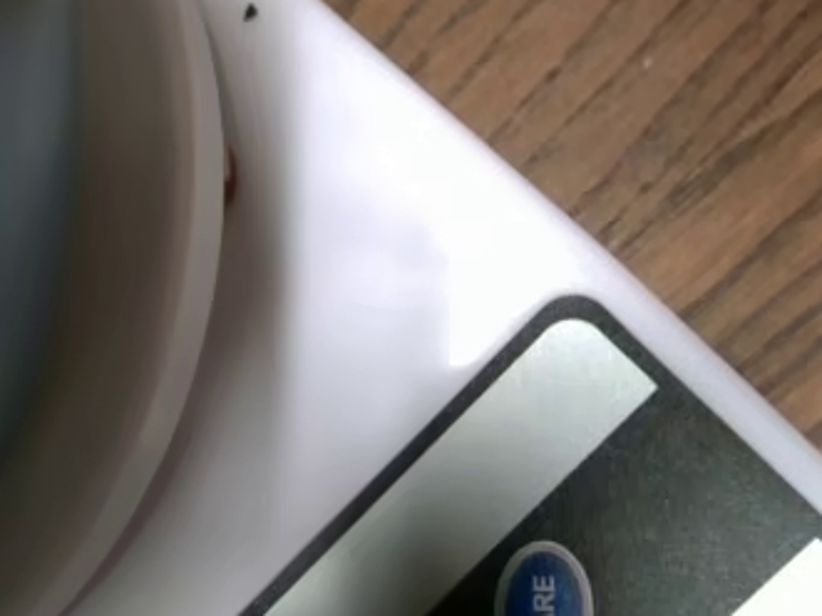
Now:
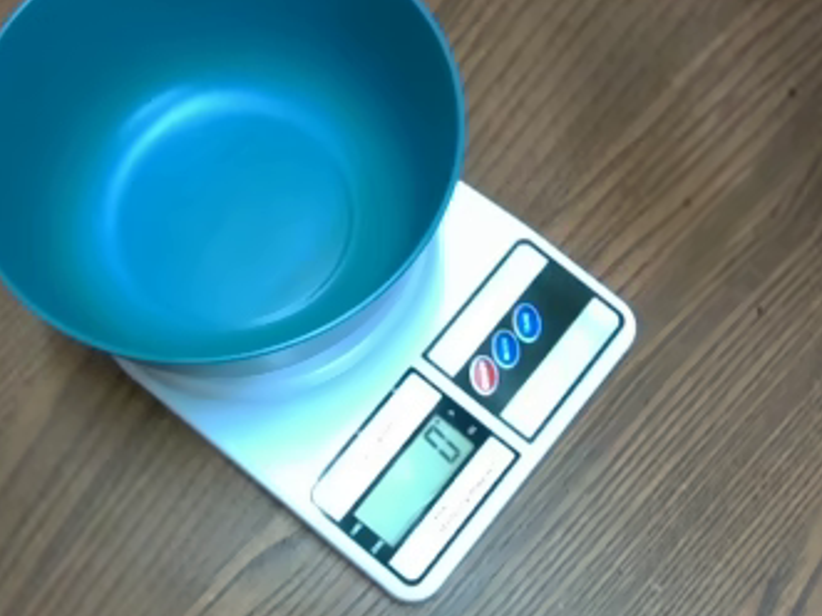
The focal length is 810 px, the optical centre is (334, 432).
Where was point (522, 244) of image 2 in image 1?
[572, 317]
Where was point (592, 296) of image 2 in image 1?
[805, 537]
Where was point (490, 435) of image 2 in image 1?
out of view
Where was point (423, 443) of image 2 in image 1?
out of view
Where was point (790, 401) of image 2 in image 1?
out of view
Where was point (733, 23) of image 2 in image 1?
out of view
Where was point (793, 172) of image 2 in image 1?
out of view
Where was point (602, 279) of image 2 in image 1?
out of view
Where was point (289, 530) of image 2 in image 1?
out of view
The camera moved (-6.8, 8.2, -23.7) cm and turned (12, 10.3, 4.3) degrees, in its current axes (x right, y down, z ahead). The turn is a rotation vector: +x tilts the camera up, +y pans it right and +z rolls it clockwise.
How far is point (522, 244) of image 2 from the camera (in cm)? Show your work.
Same point in image 1: (572, 317)
Lens distortion: small
Corrected for the turn = (572, 317) rotated by (-12, -10.3, -4.3) degrees = (416, 477)
Disparity in y = 477 - 244 = 233 px
Pixels from centre = 477 - 432 = 45 px
Depth = (focal length × move down - pixels from centre × move ahead) / disparity = (810 × 8.2 - 45 × (-23.7)) / 233 = (6642 - (-1066.5)) / 233 = 7708.5 / 233 = 33.1 cm
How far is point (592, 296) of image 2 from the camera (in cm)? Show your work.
Same point in image 1: (805, 537)
Lens distortion: small
Corrected for the turn = (805, 537) rotated by (-12, -10.3, -4.3) degrees = (654, 671)
Disparity in y = 671 - 296 = 375 px
Pixels from centre = 671 - 432 = 239 px
Depth = (focal length × move down - pixels from centre × move ahead) / disparity = (810 × 8.2 - 239 × (-23.7)) / 375 = (6642 - (-5664.3)) / 375 = 12306.3 / 375 = 32.8 cm
